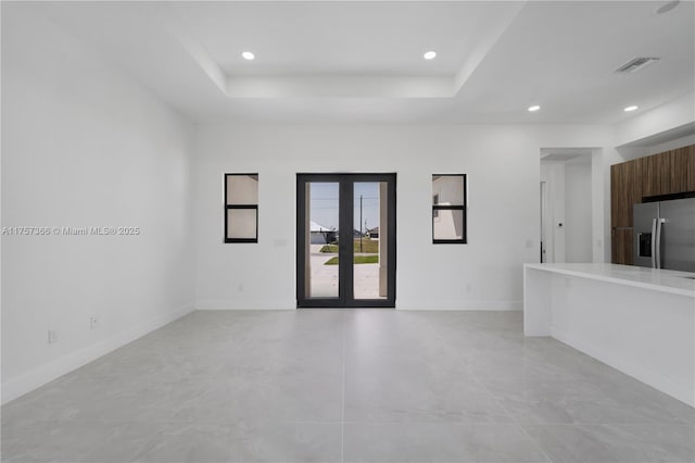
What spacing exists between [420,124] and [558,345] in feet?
11.6

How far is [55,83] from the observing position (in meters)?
2.47

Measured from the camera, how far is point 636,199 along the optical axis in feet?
14.3

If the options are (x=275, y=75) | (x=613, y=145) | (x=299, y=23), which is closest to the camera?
(x=299, y=23)

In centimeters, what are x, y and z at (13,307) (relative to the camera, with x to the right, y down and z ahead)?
(-243, 55, 214)

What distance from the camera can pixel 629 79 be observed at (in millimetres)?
3428

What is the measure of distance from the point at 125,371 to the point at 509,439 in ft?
9.86

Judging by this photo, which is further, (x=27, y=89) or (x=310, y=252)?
(x=310, y=252)

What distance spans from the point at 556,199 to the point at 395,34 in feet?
17.7

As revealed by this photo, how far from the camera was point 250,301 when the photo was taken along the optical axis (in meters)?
4.75

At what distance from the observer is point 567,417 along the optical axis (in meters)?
1.89

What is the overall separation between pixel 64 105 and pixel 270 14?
197 cm

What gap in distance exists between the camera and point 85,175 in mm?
2752

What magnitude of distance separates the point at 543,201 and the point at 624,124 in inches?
81.7

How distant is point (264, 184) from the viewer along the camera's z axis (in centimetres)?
480

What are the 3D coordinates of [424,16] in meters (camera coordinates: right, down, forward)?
(0.72, -2.01, 2.76)

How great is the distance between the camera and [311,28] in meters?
2.90

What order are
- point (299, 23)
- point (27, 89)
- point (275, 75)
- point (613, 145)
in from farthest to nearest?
point (613, 145), point (275, 75), point (299, 23), point (27, 89)

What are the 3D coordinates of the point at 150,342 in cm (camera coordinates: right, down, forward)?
(-219, 124, 327)

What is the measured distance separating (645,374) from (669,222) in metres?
2.64

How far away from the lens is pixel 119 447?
1.63m

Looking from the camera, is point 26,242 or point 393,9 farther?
point 393,9

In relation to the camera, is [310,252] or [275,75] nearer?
[275,75]
